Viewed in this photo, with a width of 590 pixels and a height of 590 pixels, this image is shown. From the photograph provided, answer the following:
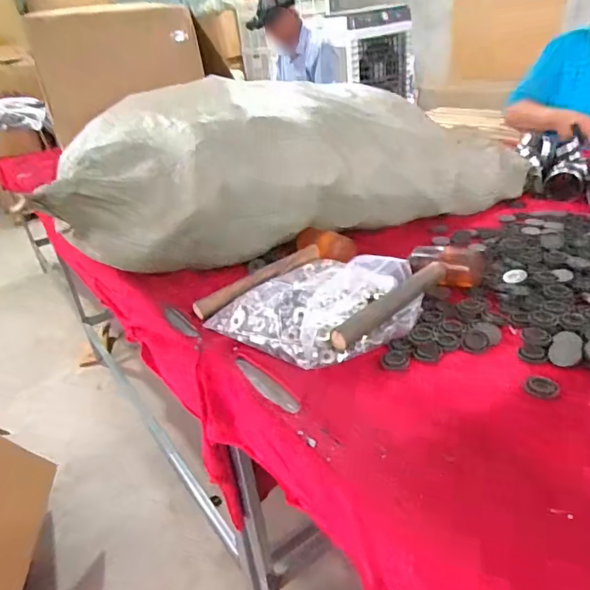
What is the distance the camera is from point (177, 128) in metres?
0.79

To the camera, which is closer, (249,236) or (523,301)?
(523,301)

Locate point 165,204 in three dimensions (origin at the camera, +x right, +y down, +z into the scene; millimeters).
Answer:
(-201, -142, 736)

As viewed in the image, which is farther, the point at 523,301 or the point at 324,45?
the point at 324,45

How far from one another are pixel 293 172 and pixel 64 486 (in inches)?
52.37

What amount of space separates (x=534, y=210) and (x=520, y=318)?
16.79 inches

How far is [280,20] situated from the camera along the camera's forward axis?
95.57 inches

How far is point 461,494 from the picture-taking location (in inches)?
16.82

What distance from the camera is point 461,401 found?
0.52 meters

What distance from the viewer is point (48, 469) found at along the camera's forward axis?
3.579 feet

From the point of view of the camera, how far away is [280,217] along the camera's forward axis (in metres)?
0.83

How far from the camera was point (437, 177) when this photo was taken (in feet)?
3.29

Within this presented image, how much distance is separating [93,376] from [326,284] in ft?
4.80

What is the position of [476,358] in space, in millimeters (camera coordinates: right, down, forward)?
(219, 77, 571)

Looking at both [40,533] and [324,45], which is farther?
[324,45]

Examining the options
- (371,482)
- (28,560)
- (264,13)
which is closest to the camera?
(371,482)

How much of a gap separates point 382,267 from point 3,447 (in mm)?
904

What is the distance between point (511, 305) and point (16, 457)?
1.05m

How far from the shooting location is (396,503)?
436 mm

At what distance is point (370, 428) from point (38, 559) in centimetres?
95.9

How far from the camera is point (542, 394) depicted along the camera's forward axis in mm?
505

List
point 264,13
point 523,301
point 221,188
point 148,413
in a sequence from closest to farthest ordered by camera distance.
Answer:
point 523,301, point 221,188, point 148,413, point 264,13

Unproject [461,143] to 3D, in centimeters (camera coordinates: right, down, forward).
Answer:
(35.5, -32.1, 100.4)
